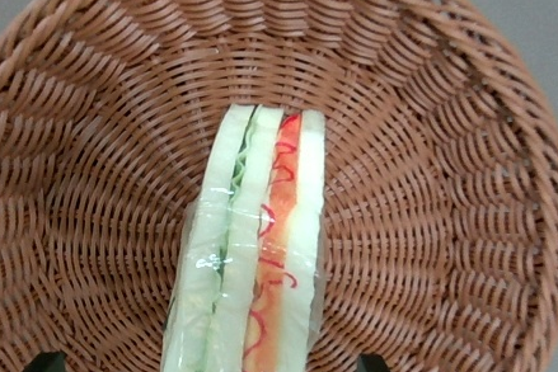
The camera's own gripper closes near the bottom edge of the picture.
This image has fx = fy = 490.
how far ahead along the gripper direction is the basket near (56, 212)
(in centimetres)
10.5 centimetres
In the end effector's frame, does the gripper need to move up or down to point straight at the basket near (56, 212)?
up
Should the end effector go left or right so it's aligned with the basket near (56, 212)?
left
